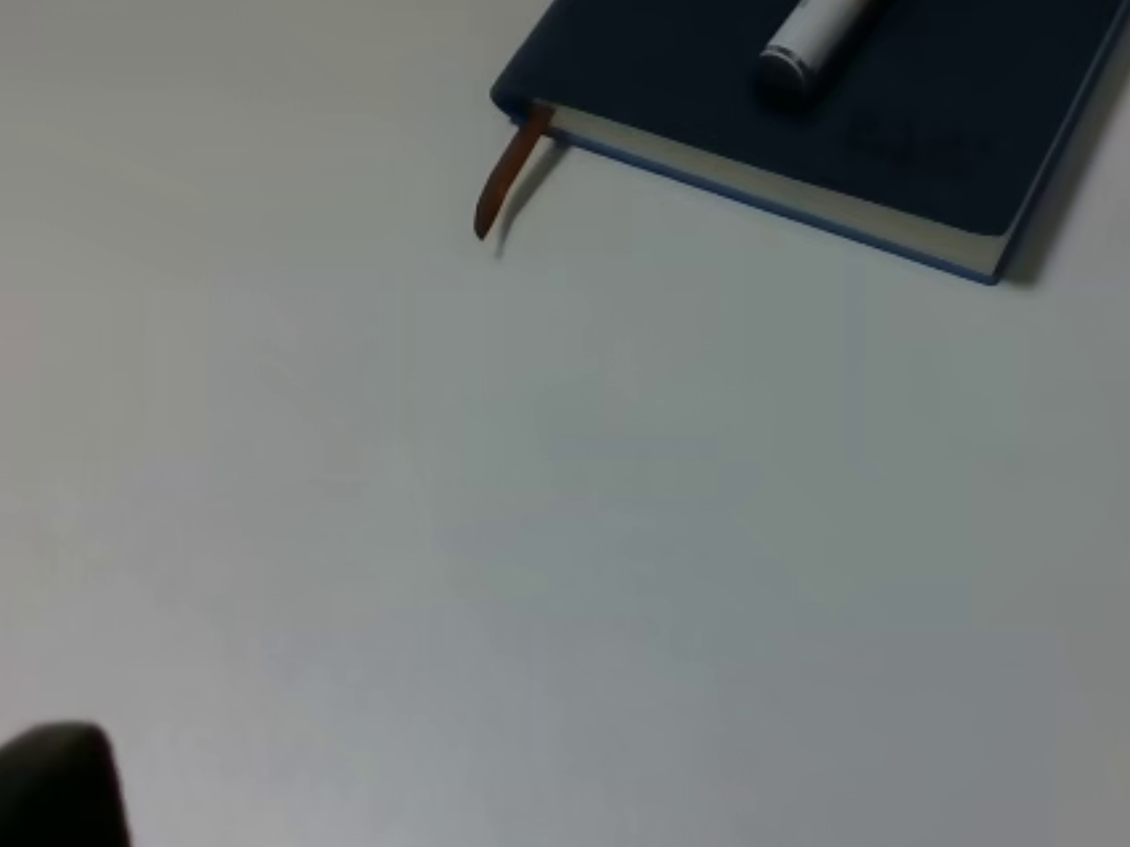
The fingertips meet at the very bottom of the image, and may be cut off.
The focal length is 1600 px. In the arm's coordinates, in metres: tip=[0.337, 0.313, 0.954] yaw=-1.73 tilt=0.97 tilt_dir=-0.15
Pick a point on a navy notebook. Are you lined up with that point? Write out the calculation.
Navy notebook: at (924, 154)
Spot straight below the gripper: below the image
Gap right in the image ≈ 0.047 m
Gap up in the image ≈ 0.244 m
Image right, in the arm's axes = (cos(yaw), sin(yaw)) = (cos(-1.73), sin(-1.73)) = (-0.159, -0.987)
Image up, in the arm's axes = (-sin(yaw), cos(yaw)) = (0.987, -0.159)
Move = gap right × image right + gap up × image up = 0.047 × (-0.159, -0.987) + 0.244 × (0.987, -0.159) = (0.233, -0.085) m
Goal = tip + move = (0.337, 0.313) + (0.233, -0.085) = (0.570, 0.228) m
Distance to move = √(0.233² + (-0.085)²) = 0.248 m
Lined up (within 0.02 m)? 0.248 ≥ 0.02, so no
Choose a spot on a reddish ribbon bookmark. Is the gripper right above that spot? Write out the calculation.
Reddish ribbon bookmark: at (538, 120)
Spot straight below the gripper: below the image
Gap right in the image ≈ -0.056 m
Gap up in the image ≈ 0.269 m
Image right, in the arm's axes = (cos(yaw), sin(yaw)) = (cos(-1.73), sin(-1.73)) = (-0.159, -0.987)
Image up, in the arm's axes = (-sin(yaw), cos(yaw)) = (0.987, -0.159)
Move = gap right × image right + gap up × image up = -0.056 × (-0.159, -0.987) + 0.269 × (0.987, -0.159) = (0.274, 0.013) m
Goal = tip + move = (0.337, 0.313) + (0.274, 0.013) = (0.611, 0.326) m
Distance to move = √(0.274² + 0.013²) = 0.274 m
Lined up (within 0.02 m)? 0.274 ≥ 0.02, so no
